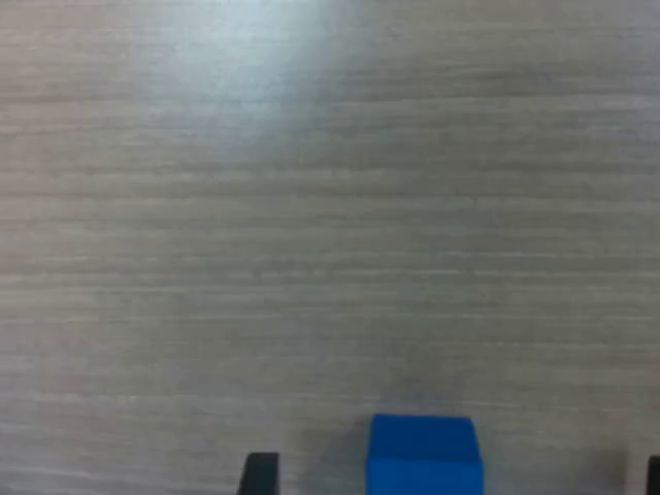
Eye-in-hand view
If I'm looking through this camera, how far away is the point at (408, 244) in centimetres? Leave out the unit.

15.9

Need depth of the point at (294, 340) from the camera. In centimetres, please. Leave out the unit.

16.5

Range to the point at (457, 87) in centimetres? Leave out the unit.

15.3

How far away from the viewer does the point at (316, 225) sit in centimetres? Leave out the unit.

16.1

